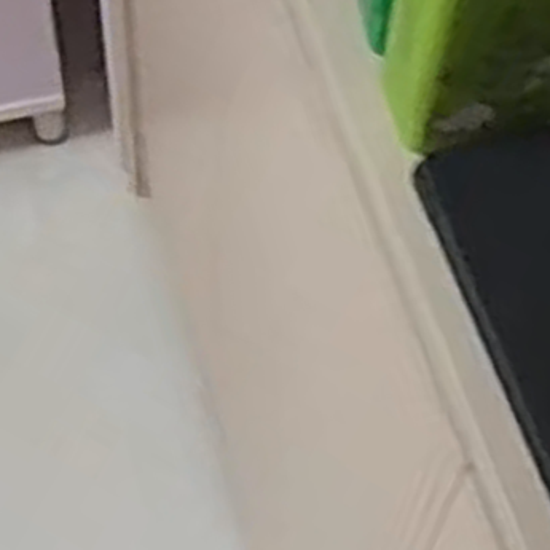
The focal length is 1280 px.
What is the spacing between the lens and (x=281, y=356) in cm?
150.3

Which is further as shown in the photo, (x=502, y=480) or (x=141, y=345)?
(x=141, y=345)

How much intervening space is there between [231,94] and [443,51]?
0.981m

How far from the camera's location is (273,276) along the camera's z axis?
1.556 m

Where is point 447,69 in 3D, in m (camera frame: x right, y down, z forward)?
(0.079, -0.096, 0.611)

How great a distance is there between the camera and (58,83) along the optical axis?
169.2 cm

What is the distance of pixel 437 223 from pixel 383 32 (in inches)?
4.09

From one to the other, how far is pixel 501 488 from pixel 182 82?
1.057 meters

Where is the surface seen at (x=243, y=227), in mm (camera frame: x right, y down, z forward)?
(-41, -60, 1619)

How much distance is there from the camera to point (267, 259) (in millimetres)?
1574

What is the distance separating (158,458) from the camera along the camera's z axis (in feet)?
4.881

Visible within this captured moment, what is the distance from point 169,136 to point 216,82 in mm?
117

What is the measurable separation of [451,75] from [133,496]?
3.141 ft

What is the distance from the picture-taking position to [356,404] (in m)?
1.383

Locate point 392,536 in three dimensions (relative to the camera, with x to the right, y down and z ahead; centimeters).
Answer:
(11.7, 26.1, 129.4)

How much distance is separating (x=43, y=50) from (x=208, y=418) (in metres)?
0.528

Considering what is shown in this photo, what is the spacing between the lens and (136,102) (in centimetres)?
163.2

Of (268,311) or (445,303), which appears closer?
(445,303)

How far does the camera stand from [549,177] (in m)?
0.654

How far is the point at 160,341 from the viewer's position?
5.073 feet
